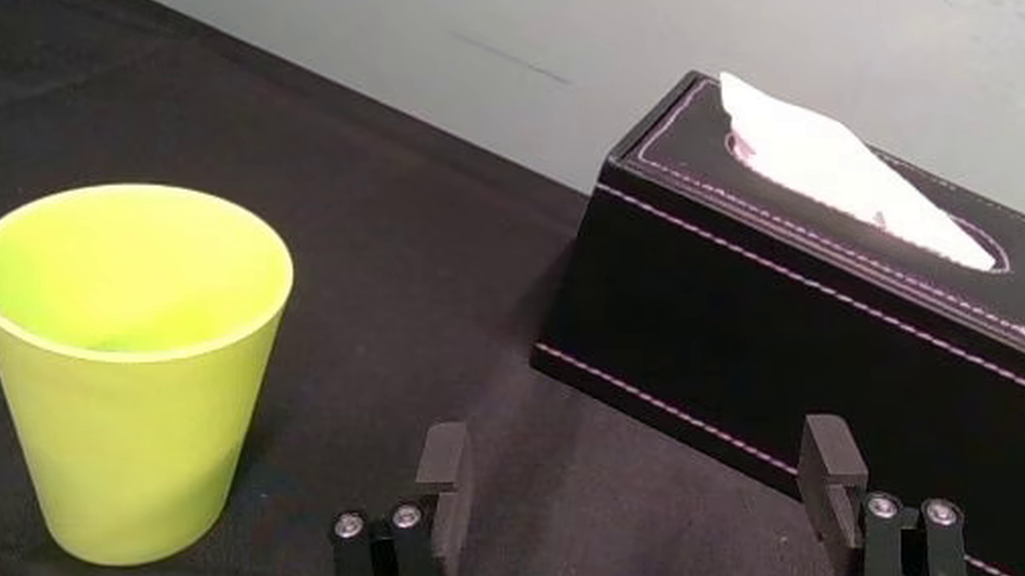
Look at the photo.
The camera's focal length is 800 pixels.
How long is the yellow-green cup in actual size? 9.4 cm
Measure the width of the yellow-green cup from the image. 5.9 cm
The yellow-green cup and the black leather tissue box: which is further from the camera? the black leather tissue box
